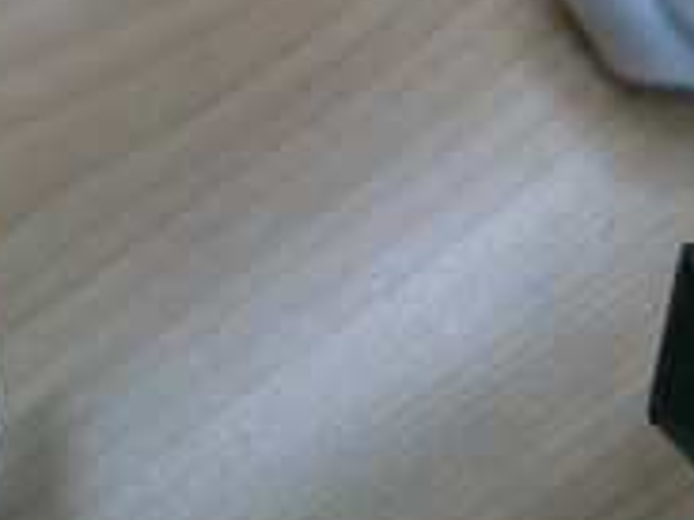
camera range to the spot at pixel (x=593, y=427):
4.8 in.
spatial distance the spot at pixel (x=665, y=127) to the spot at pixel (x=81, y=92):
4.0 in.
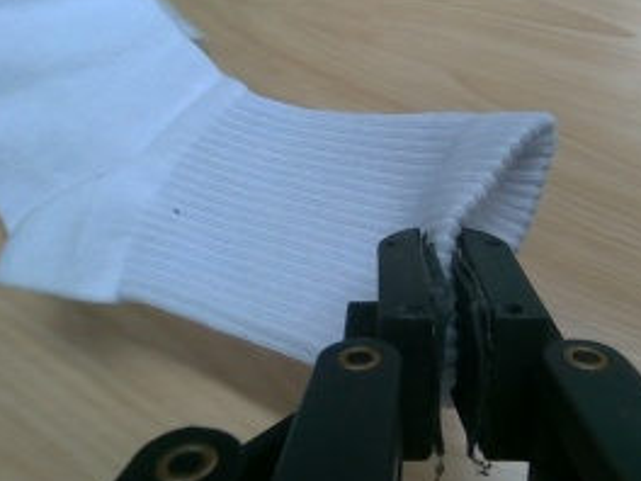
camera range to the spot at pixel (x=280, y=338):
4.2 in.
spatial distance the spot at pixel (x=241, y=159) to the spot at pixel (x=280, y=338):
2.7 in.
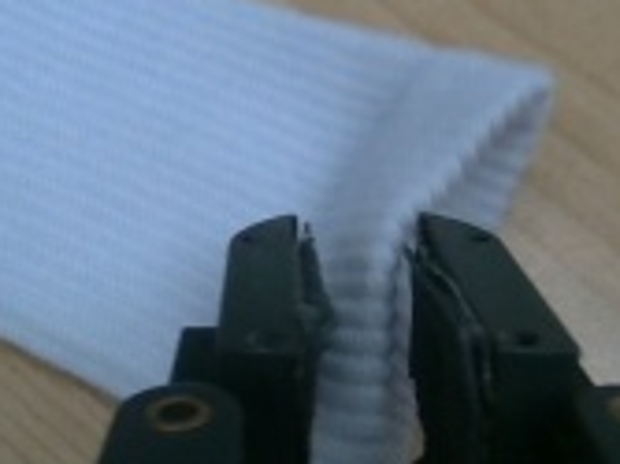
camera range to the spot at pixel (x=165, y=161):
5.1 in.
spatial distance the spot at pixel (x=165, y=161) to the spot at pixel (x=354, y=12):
1.8 in.
